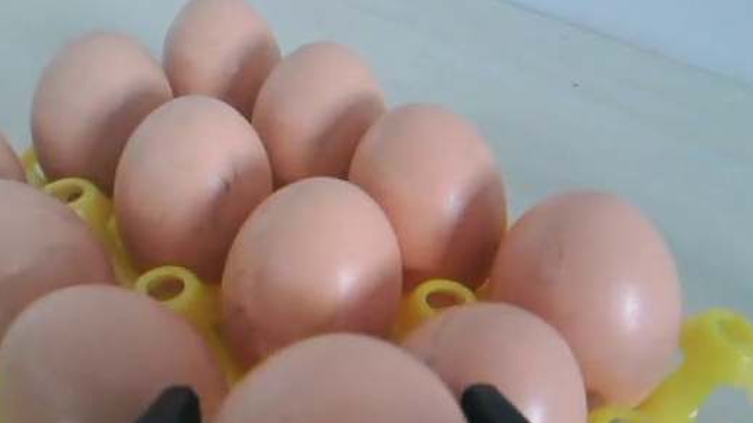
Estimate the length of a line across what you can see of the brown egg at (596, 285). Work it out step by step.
Physical size ≈ 4.6 cm
Endpoints: (528, 211), (670, 367)
Apparent size = √((670 - 528)² + (367 - 211)²) = 211 px
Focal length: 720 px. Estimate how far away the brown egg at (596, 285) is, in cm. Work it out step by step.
Distance from the camera = focal length · physical size / apparent size = 720 · 4.6 / 211 = 15.7 cm
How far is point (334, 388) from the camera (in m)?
0.10
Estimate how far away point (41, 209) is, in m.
0.17
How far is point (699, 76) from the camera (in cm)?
33.9
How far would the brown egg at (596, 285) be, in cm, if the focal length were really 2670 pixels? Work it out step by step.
Distance from the camera = focal length · physical size / apparent size = 2670 · 4.6 / 211 = 58.2 cm
